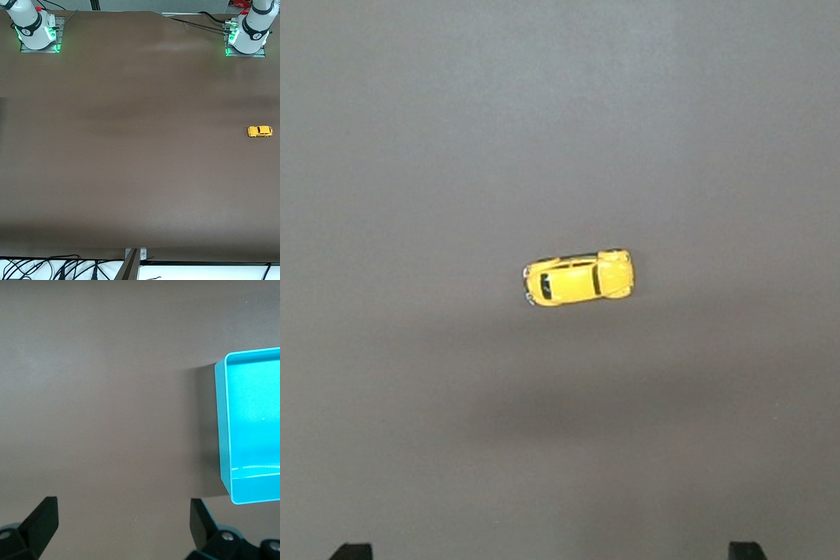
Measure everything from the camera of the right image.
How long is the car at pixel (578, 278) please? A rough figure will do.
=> My estimate is 11 centimetres.
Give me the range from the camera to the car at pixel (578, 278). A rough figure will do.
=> Close to 58 centimetres.
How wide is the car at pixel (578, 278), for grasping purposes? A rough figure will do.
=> That'd be about 4 centimetres.
